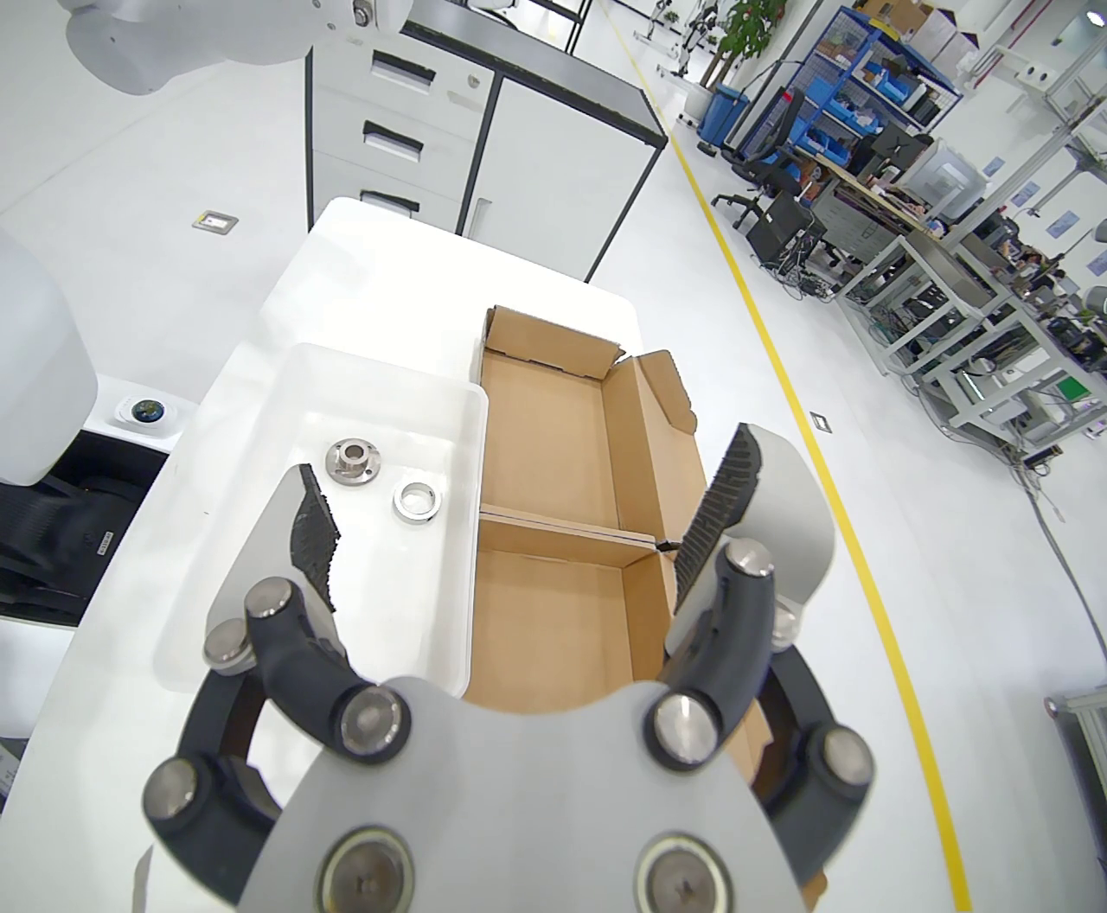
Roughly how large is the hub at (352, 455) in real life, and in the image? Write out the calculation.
Physical span ~ 5.0 cm
Endpoints: (352, 438), (352, 486)
Span in pixels = 486 - 438 = 48 px
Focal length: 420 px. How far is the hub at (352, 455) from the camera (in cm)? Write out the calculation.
Distance from the camera = focal length * physical span / span in pixels = 420 * 5.0 / 48 = 43.8 cm
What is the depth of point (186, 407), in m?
0.722
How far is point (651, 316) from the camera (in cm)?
225.7
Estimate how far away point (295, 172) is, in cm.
185.0
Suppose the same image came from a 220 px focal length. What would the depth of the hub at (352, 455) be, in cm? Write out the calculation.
Distance from the camera = focal length * physical span / span in pixels = 220 * 5.0 / 48 = 22.9 cm
